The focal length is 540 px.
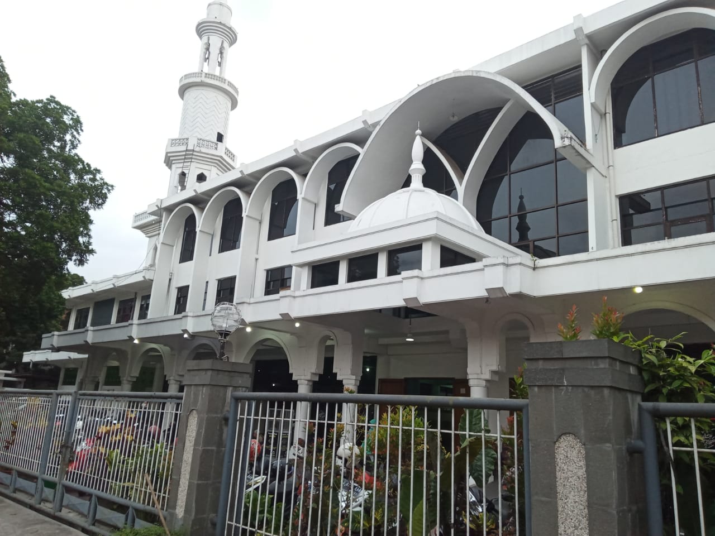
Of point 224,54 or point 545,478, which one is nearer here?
point 545,478

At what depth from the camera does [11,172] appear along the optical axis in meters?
16.1

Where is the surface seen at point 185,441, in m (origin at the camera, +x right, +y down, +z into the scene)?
(-1.89, 1.91, 5.96)

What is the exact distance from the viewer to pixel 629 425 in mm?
3258

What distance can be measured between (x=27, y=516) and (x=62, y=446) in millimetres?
1022

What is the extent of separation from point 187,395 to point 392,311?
32.5 ft

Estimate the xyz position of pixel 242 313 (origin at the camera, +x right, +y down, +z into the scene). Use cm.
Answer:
(-339, 134, 1600)

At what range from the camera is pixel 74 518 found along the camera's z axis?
673 cm

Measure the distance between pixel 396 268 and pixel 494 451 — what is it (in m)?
8.56

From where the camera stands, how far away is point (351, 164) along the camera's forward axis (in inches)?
716

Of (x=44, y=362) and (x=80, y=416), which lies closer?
(x=80, y=416)

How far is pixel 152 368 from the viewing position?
28.6 meters

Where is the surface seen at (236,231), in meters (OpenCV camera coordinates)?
(-4.87, -1.47, 21.84)

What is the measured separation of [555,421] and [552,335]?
8.90 metres

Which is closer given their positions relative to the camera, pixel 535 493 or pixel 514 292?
pixel 535 493

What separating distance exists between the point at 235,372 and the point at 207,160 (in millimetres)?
26461

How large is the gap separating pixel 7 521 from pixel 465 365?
11.8m

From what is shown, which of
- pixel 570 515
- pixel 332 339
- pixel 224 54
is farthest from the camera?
pixel 224 54

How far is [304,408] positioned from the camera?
11508mm

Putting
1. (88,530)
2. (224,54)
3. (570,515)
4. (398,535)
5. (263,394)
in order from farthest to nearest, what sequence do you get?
(224,54)
(88,530)
(263,394)
(398,535)
(570,515)

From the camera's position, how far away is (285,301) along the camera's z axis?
14.3 m

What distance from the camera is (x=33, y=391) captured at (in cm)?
879

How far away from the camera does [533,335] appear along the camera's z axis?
1188 centimetres
